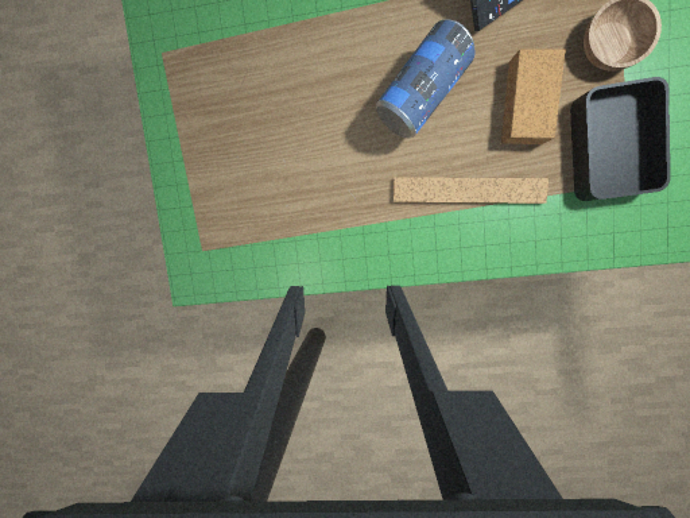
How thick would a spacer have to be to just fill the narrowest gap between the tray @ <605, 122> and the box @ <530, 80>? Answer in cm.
~3 cm.
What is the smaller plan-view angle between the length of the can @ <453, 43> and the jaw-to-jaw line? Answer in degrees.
~51°.
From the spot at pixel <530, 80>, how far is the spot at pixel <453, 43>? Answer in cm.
~12 cm.
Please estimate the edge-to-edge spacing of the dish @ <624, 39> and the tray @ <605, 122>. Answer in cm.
~2 cm.
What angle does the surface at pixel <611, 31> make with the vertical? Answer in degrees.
~90°.
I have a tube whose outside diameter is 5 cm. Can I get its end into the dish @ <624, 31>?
Yes.
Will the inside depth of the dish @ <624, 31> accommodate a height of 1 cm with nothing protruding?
Yes.
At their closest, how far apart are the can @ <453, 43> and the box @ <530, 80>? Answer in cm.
~6 cm.
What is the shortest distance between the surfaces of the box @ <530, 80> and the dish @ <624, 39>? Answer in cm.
~3 cm.
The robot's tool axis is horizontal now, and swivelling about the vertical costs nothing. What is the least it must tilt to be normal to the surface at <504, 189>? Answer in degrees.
~90°.
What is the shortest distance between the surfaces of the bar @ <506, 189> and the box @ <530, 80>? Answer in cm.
~5 cm.
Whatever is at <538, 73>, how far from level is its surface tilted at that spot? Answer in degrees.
~0°.
